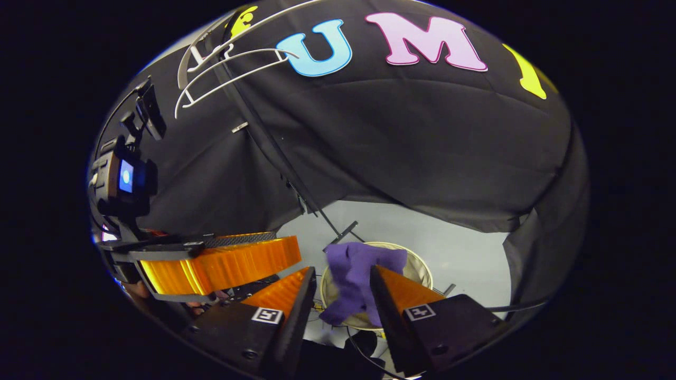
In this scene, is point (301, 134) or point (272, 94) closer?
point (272, 94)

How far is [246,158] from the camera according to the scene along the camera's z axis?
0.910 metres

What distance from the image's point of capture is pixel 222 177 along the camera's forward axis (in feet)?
2.704

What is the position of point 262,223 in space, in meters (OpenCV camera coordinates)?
(-0.582, 0.252, 1.171)

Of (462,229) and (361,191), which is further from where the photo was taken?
(361,191)

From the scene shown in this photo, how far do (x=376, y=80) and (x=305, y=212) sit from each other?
1.138 meters

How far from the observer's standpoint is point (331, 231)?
1070 millimetres

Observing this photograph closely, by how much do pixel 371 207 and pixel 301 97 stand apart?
2.648 feet

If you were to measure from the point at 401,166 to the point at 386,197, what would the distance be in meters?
0.313

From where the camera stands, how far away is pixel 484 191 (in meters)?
0.560

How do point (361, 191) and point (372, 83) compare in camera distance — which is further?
point (361, 191)

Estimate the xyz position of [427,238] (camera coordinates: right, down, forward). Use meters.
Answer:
(0.445, 0.256, 0.744)

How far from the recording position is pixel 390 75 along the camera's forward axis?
398 mm

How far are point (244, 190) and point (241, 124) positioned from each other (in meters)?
0.474

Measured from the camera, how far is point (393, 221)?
2.991 ft

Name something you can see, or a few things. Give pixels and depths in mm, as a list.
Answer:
- grey floor [465, 248]: 601 mm

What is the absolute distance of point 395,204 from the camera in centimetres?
99.1

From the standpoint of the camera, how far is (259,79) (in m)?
0.566
